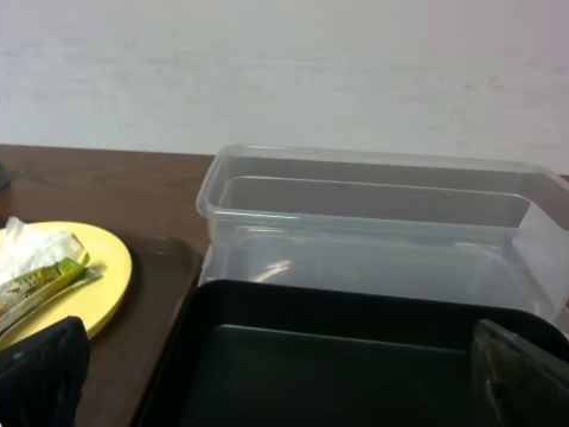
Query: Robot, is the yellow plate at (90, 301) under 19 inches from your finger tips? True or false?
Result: True.
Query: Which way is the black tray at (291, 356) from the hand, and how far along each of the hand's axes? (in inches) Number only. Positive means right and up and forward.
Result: (0.5, -5.9, 5.8)
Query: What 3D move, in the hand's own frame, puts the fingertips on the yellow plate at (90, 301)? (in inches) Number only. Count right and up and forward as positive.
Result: (-6.1, -5.1, 7.4)
